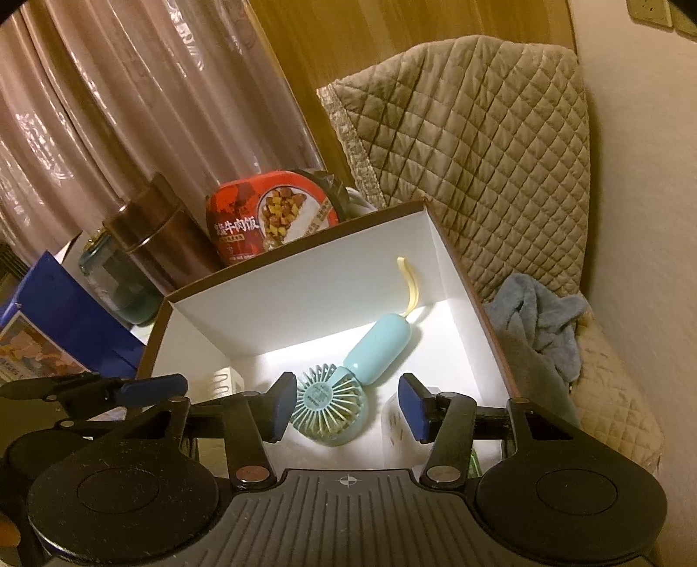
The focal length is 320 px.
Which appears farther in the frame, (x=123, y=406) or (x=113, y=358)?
(x=113, y=358)

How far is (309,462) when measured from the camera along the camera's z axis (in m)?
0.245

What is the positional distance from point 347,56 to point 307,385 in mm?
401

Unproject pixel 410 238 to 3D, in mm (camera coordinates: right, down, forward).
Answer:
(49, -49, 247)

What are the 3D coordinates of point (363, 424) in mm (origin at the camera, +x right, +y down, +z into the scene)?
(12, 98, 248)

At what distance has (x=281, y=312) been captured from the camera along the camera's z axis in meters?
0.293

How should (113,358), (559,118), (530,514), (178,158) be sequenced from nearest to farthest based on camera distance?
(530,514) → (113,358) → (559,118) → (178,158)

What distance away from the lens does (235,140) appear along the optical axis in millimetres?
1092

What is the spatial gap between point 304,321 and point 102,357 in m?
0.235

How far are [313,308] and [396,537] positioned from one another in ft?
0.842

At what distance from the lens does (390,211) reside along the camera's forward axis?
0.232 meters

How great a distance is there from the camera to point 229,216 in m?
0.395

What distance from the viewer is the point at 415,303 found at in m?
0.287

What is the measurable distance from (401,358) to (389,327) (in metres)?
0.031

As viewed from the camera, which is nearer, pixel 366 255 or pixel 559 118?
pixel 366 255

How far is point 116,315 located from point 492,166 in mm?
645

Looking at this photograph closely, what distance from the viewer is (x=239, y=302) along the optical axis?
0.280 meters

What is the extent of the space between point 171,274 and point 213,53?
0.991 metres

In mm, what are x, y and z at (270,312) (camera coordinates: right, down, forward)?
(-70, 9, 292)

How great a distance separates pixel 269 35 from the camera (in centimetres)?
30.6

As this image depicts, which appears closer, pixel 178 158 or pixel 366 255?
pixel 366 255

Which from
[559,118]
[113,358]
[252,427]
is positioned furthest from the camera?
[559,118]

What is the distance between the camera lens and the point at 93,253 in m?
0.381
